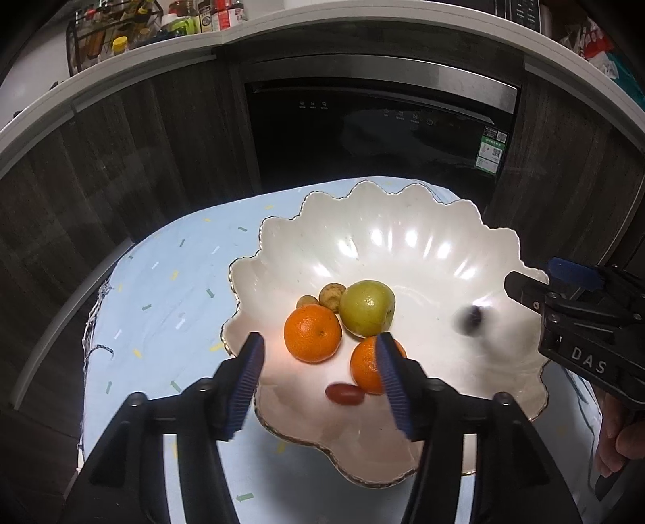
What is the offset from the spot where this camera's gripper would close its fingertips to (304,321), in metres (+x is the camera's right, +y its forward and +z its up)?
(-0.010, 0.050, 0.000)

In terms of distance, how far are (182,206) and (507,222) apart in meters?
0.728

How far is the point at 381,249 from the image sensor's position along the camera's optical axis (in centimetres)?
27.1

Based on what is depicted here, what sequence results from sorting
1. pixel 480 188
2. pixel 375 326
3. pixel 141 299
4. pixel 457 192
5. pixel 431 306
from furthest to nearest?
pixel 457 192 → pixel 480 188 → pixel 141 299 → pixel 431 306 → pixel 375 326

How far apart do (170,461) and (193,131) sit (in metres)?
0.616

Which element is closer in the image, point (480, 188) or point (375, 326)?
point (375, 326)

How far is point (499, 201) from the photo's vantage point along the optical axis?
35.1cm

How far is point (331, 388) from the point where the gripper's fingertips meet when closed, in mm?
65

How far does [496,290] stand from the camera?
0.665 ft

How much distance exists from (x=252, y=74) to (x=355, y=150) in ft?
1.048

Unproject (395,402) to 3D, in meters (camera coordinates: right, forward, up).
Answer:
(0.028, 0.078, -0.047)

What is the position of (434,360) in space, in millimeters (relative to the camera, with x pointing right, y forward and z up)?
(102, 188, -75)

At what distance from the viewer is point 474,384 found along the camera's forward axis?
0.161m

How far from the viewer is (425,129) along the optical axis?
35.1 centimetres

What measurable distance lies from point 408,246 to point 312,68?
1.326 feet

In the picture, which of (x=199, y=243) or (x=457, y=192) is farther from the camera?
(x=457, y=192)

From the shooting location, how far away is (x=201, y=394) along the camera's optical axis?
2.59 inches

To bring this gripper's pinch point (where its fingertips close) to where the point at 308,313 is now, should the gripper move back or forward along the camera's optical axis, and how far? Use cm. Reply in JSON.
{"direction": "forward", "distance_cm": 5.4}

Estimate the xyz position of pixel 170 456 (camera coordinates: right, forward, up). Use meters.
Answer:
(-0.129, 0.140, -0.159)

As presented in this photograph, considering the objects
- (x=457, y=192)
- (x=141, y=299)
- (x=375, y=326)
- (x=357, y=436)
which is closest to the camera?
(x=357, y=436)

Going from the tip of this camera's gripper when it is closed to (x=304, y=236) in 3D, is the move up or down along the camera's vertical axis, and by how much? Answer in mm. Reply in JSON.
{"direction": "up", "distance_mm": 75}

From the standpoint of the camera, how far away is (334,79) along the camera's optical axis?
1.181 ft

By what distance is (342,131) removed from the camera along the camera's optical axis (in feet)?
1.459

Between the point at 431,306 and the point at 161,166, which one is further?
the point at 161,166

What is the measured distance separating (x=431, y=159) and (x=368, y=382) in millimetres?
407

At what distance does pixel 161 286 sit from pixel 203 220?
133mm

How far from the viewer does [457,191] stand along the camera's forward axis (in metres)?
0.399
